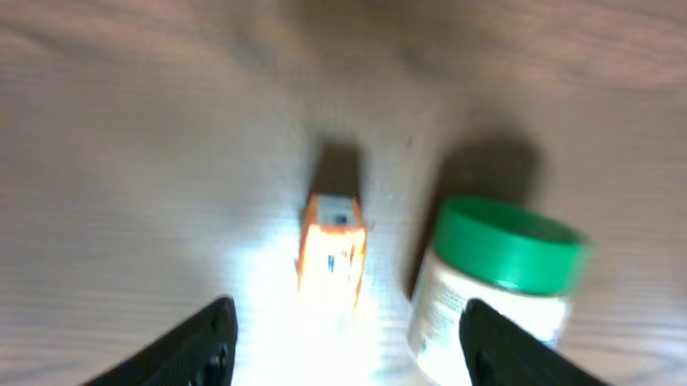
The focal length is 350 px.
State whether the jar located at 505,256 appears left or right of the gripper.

Right

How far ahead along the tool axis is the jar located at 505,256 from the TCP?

4.3cm

